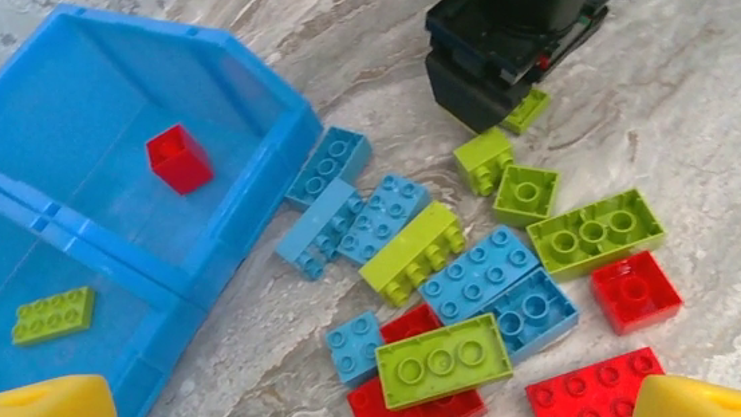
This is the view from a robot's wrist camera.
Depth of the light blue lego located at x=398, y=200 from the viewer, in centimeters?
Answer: From the lens, the light blue lego located at x=398, y=200 is about 34.1 cm away.
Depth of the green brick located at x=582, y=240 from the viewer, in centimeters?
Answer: From the lens, the green brick located at x=582, y=240 is about 28.8 cm away.
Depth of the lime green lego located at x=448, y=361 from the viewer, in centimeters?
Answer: From the lens, the lime green lego located at x=448, y=361 is about 26.7 cm away.
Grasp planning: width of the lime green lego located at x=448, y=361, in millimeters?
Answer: Width-wise, the lime green lego located at x=448, y=361 comes in at 33 mm.
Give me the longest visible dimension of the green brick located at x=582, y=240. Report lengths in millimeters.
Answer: The real-world length of the green brick located at x=582, y=240 comes to approximately 63 mm.
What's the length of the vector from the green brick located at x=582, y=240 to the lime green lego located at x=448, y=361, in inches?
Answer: The actual distance between the green brick located at x=582, y=240 and the lime green lego located at x=448, y=361 is close to 3.9 in.
